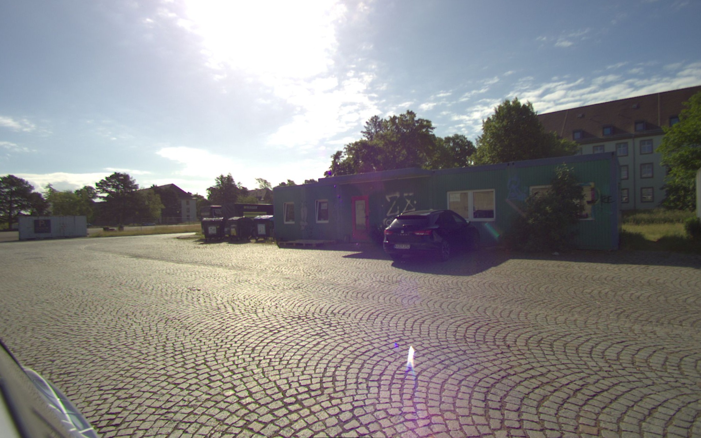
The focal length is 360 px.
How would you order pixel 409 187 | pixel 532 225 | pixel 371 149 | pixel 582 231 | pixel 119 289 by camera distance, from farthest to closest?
pixel 371 149 > pixel 409 187 > pixel 582 231 > pixel 532 225 > pixel 119 289

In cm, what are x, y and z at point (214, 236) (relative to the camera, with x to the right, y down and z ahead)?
(-829, 114, 2316)

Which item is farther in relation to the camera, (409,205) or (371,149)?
(371,149)

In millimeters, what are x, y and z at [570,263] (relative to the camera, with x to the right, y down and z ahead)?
(5629, 1112, 9119)

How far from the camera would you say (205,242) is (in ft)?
76.8

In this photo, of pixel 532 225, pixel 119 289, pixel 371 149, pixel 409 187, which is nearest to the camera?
pixel 119 289

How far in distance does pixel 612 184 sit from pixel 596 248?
1953 millimetres

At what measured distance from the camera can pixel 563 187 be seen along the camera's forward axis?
11807 millimetres

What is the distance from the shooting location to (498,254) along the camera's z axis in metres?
11.4

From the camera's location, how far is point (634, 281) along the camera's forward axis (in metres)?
6.82

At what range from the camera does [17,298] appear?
7447 millimetres

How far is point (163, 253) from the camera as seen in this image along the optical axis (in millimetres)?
17694

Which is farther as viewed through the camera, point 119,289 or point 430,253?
point 430,253

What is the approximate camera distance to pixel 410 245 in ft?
31.6

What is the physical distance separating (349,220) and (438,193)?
464 centimetres

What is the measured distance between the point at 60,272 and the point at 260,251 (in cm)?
691

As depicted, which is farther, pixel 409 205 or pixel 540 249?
pixel 409 205

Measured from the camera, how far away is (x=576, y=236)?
11650mm

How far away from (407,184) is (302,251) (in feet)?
17.1

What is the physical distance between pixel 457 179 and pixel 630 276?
7.40 meters

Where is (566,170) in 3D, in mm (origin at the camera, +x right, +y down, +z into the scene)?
(6954, -1460, 11470)

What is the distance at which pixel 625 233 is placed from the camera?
1290 centimetres

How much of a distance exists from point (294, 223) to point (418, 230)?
1095 cm
